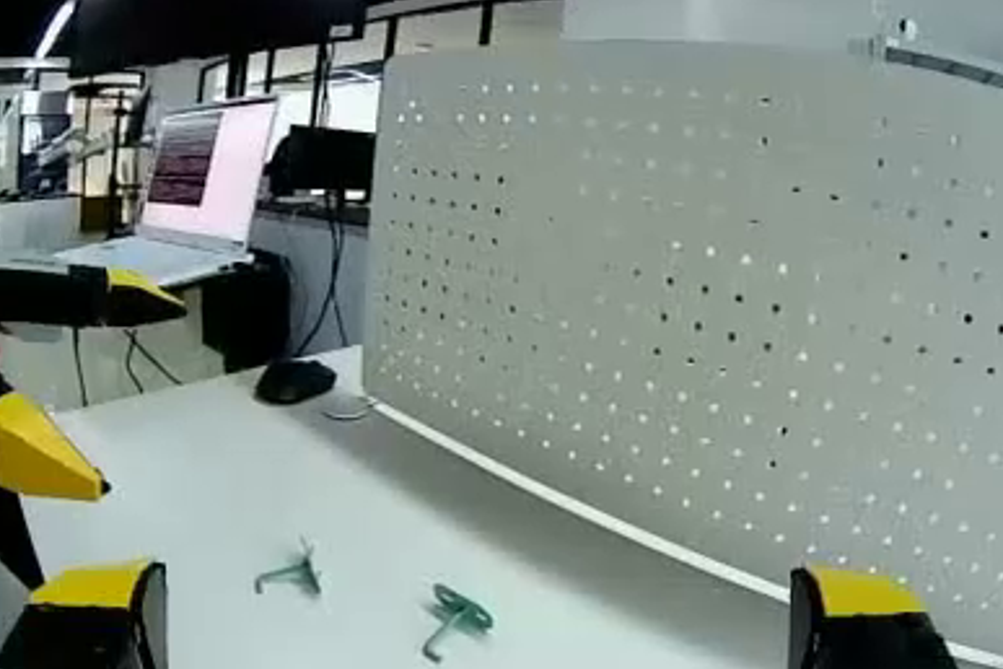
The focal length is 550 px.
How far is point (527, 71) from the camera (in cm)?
40.5
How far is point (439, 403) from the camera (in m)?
0.519
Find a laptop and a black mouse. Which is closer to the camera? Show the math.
Laptop: pixel (187, 237), depth ~ 79.6 cm
Black mouse: pixel (291, 379), depth ~ 59.4 cm
Compare the depths: 59.4 < 79.6
Closer to the camera: black mouse
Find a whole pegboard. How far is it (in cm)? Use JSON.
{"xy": [791, 307], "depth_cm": 30.1}
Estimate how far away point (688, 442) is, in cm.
35.9
